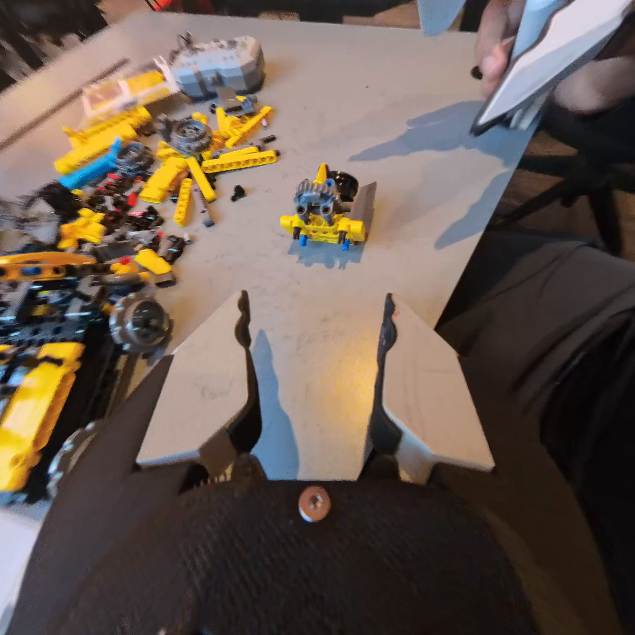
Q1. which of the surface at [26, 370] and the surface at [306, 86] does the camera see from farther away
Tell me briefly.
A1. The surface at [306, 86] is further away.

Q2. Where along the depth axis is the grey worktop @ [378, 113], counting from the camera (millimeters)? Tell me briefly.
A2. It's about 268 mm away.

Q3. What is the Euclidean distance between the grey worktop @ [378, 113] and the surface at [509, 550] (millimeters)? Tell me briefly.
A3. The distance is about 333 mm.

Q4. Say the depth of the surface at [509, 550]. Use millimeters. Tell me briefly.
A4. Approximately 45 mm.

Q5. I'd like to know the distance between the surface at [48, 159] and the surface at [26, 370]. Use millimeters. Tell me briefly.
A5. That's roughly 332 mm.

Q6. I'd like to know the distance between the surface at [23, 26] and the surface at [240, 100]. Use millimeters. Tell me briefly.
A6. 2269 mm

